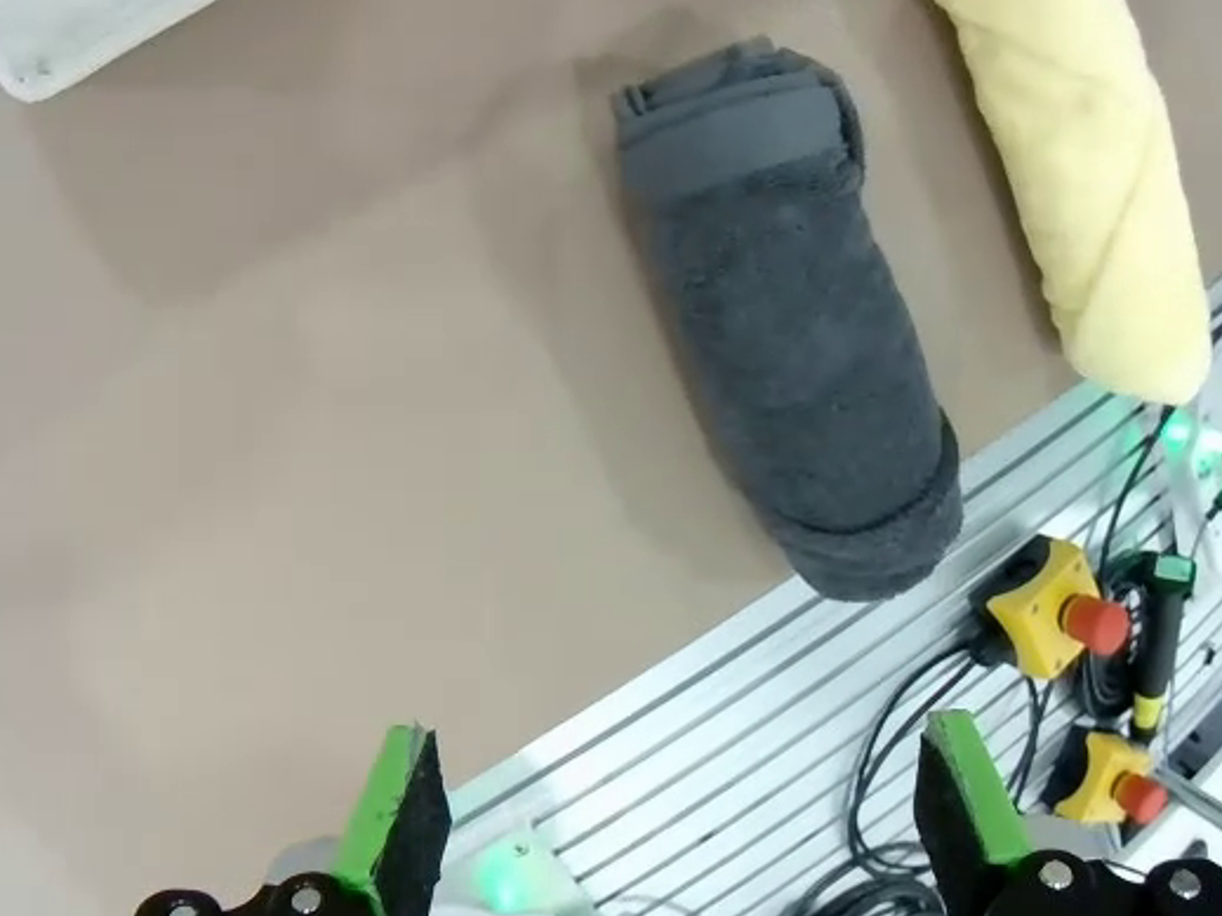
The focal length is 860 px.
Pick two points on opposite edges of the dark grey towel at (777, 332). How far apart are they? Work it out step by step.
Physical span ≈ 7.4 cm
Opposite edges: (693, 361), (896, 292)
Apparent span = √((896 − 693)² + (361 − 292)²) = 214 px
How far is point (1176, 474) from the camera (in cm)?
65.1
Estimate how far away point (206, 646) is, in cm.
28.4
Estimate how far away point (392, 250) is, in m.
0.278
